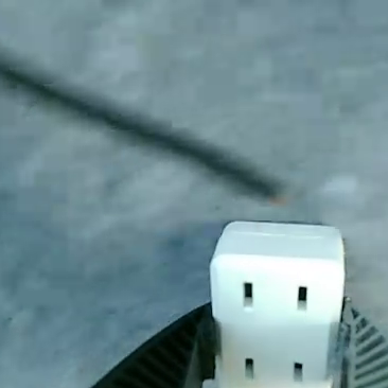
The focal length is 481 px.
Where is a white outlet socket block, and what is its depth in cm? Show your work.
Location: (275, 312)
Edges: (215, 321), (339, 321)
Size in pixels = 339 − 215 = 124 px
True size ≈ 3.3 cm
Distance from the camera = focal length × true size ÷ size in pixels = 481 × 3.3 ÷ 124 = 12.8 cm
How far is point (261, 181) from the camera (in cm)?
13.6
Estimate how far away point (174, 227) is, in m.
0.14
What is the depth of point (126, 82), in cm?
12.6
